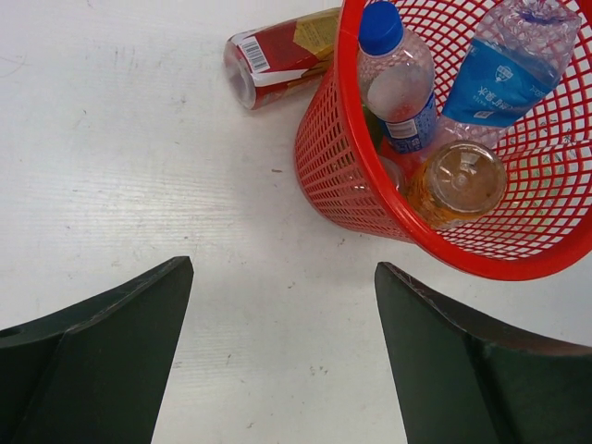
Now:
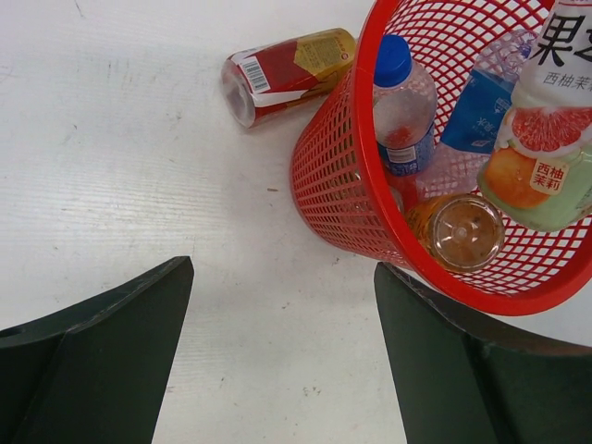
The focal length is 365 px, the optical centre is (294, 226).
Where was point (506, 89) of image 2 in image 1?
[507, 56]
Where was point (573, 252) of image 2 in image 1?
[578, 221]
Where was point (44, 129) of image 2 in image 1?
[56, 115]
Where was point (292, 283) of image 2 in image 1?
[298, 263]
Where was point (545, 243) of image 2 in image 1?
[550, 214]
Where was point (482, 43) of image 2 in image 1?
[482, 11]
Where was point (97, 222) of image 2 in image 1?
[107, 203]
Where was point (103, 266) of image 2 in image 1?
[112, 245]
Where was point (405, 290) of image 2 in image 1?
on the gripper
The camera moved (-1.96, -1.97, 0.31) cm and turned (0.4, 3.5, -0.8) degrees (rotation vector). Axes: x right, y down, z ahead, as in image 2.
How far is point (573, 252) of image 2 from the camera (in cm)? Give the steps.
In image 1: (578, 221)
Lens distortion: small
Without the rotation = (578, 221) rotated by (-0.4, -3.5, 0.8) degrees = (544, 227)
Disparity in x = 544 - 573 = -29 px
Pixels from centre = 544 - 294 = 250 px
Depth = (focal length · move right - pixels from centre · move ahead) / disparity = (365 · (-1.96) - 250 · 0.31) / (-29) = (-715.4 - 77.5) / (-29) = -792.9 / (-29) = 27.3 cm
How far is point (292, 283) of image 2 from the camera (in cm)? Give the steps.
In image 1: (298, 263)
Lens distortion: small
Without the rotation = (298, 263) rotated by (-0.4, -3.5, 0.8) degrees = (275, 266)
Disparity in x = 275 - 292 = -17 px
Pixels from centre = 275 - 294 = -19 px
Depth = (focal length · move right - pixels from centre · move ahead) / disparity = (365 · (-1.96) - (-19) · 0.31) / (-17) = (-715.4 - (-5.89)) / (-17) = -709.51 / (-17) = 41.7 cm
